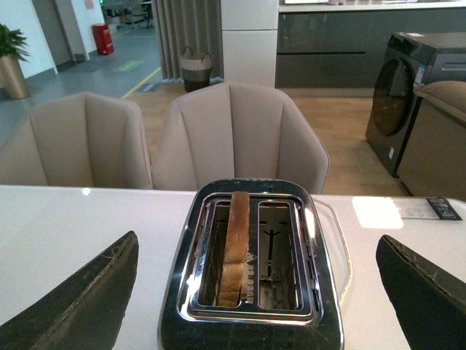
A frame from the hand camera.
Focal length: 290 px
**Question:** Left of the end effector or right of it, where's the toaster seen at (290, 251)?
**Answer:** right

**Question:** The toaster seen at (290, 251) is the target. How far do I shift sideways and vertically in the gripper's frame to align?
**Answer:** Right by 0.054 m; down by 0.160 m.

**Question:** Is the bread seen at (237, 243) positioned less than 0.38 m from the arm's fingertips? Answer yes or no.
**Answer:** Yes.

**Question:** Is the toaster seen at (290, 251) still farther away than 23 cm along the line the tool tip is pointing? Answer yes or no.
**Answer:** No.

